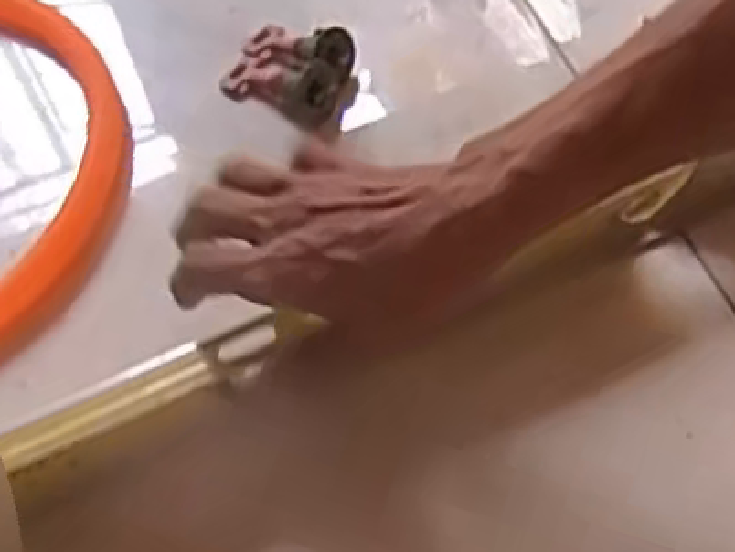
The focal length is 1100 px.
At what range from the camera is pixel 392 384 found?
1.736 ft

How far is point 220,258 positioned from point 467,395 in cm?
14.3

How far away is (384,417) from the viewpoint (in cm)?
52.4

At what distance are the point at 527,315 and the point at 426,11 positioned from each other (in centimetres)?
22.4

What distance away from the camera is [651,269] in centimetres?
55.8

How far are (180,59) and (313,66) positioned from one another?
10.9 cm

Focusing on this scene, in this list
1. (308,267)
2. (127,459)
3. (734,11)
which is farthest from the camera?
(127,459)

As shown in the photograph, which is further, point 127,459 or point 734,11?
point 127,459

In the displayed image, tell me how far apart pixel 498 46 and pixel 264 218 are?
0.876 feet

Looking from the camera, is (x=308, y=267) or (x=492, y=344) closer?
(x=308, y=267)

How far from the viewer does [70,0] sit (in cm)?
74.7

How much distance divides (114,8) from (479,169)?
40.2 centimetres

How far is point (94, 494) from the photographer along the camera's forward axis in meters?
0.533

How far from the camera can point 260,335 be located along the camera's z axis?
1.675ft

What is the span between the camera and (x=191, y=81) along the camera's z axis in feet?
2.248

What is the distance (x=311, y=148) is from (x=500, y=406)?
0.489ft

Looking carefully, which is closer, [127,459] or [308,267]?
[308,267]

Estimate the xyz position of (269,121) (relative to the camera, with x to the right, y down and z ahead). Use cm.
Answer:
(-5.6, -8.8, 65.8)

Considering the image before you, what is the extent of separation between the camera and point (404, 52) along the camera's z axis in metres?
0.674

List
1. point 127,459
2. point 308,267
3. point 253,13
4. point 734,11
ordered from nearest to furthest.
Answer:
point 734,11 < point 308,267 < point 127,459 < point 253,13

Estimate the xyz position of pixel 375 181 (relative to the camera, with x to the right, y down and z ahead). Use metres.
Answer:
(0.004, -0.037, 0.451)

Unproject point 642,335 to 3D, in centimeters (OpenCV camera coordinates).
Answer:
(13.6, 2.9, 53.6)

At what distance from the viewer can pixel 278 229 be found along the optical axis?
0.454 metres
